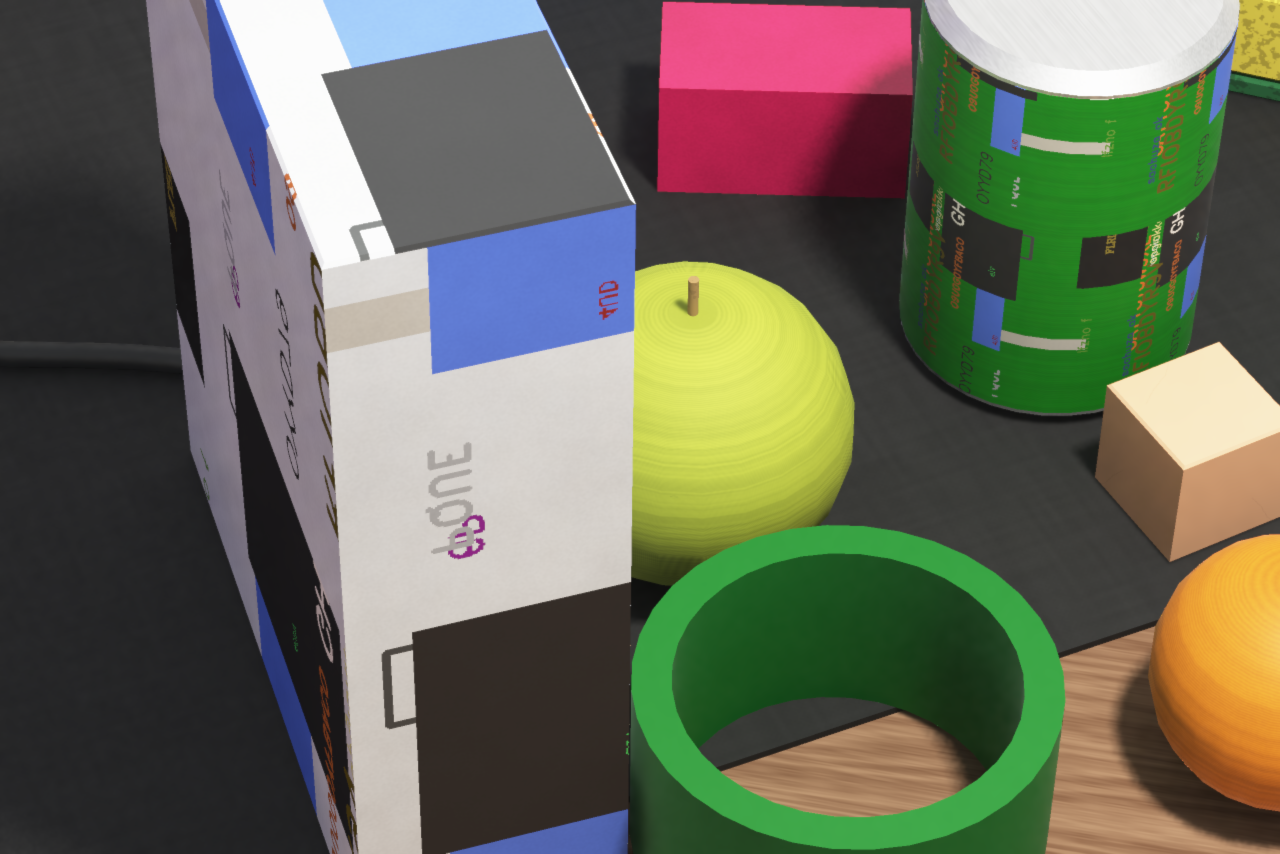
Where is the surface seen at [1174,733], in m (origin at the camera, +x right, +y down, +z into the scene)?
(0.118, 0.068, 0.863)

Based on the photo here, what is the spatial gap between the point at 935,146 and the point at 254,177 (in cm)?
22.3

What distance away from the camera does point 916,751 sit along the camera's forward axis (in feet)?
2.926

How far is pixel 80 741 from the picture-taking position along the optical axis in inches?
34.99

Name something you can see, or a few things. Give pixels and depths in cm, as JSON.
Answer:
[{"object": "block", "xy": [784, 100], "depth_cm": 100.4}]

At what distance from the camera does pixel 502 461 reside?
75.4cm

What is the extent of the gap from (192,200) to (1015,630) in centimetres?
20.3

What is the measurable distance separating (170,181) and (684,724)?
0.554 ft

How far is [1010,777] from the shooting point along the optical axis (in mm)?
821

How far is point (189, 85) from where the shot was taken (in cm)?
82.0

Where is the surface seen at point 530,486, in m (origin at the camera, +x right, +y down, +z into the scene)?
(-0.021, 0.012, 0.761)

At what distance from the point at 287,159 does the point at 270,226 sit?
0.030m

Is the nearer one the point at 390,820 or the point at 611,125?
the point at 390,820

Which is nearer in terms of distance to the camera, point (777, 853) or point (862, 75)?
point (777, 853)

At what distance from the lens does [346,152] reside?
0.727m

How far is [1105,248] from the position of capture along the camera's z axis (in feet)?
3.032

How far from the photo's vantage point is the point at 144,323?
98.8 cm

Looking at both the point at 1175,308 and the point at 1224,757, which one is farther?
the point at 1175,308
